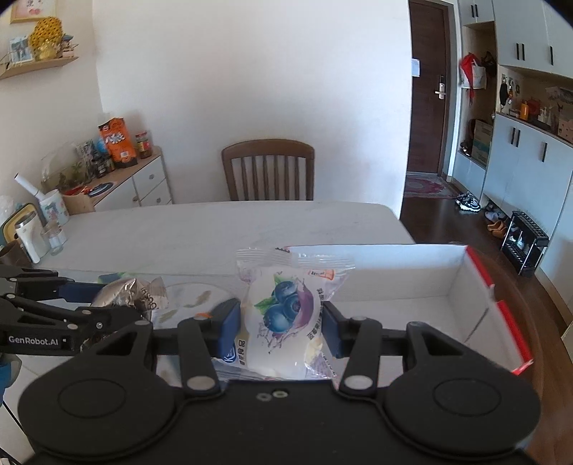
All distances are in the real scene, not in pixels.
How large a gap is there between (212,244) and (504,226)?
7.693ft

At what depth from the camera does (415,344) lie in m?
0.072

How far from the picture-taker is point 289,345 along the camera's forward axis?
0.127m

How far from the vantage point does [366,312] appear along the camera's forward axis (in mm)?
387

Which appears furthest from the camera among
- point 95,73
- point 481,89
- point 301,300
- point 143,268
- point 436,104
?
point 436,104

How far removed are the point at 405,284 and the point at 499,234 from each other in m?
2.103

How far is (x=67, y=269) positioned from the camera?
0.530 meters

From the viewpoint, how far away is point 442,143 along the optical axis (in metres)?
2.558

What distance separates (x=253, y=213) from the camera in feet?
2.213

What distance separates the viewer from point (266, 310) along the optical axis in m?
0.133

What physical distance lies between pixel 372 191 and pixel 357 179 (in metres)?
0.109

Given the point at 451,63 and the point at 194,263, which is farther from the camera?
the point at 451,63

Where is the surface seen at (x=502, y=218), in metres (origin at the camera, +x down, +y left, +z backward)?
(-0.232, -1.978, -1.761)

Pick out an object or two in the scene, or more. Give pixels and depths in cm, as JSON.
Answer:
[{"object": "open box", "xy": [462, 283], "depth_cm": 33.9}]

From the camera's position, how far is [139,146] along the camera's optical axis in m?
1.179

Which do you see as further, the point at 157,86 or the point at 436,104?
the point at 436,104

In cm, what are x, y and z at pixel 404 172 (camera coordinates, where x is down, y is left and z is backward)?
(-38.1, -64.9, -126.7)

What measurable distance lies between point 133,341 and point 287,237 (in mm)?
506
